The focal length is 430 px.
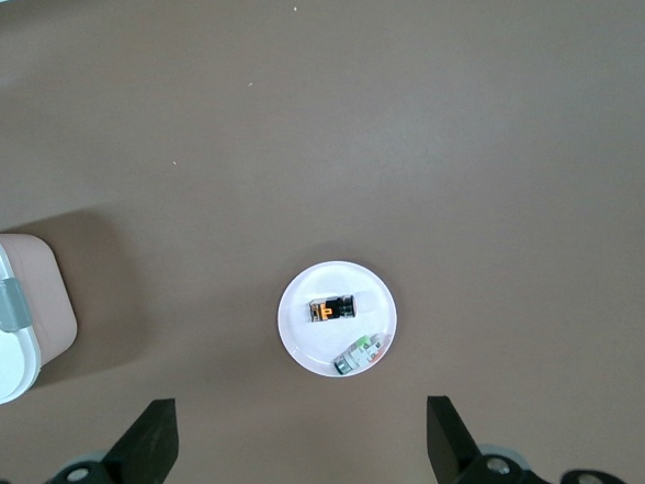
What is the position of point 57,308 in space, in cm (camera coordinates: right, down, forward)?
(-39.6, 10.0, 63.3)

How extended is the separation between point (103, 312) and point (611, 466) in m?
0.875

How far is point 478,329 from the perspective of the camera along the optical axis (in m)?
0.672

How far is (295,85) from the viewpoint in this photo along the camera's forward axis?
648 mm

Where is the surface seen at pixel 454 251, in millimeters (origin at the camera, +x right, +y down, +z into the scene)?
(207, 16, 662)

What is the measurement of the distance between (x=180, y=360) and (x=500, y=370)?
0.521m

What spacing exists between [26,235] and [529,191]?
780mm

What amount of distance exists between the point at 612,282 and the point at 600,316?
0.057 m

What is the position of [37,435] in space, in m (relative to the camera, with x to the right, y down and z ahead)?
(-0.480, 0.326, 0.711)

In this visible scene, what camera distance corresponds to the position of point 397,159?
653mm

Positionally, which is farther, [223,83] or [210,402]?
[210,402]

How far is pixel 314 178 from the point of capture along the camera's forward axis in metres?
0.660

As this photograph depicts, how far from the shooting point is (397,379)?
2.240ft

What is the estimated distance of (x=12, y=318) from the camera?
20.79 inches

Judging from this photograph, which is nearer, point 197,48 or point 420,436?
point 197,48

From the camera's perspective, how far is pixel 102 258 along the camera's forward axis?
68.0 cm

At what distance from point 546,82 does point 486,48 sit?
105mm

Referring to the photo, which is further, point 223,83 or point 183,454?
point 183,454

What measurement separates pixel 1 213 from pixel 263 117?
44.6cm

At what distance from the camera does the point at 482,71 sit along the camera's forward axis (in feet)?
2.091

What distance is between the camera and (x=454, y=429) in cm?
12.0
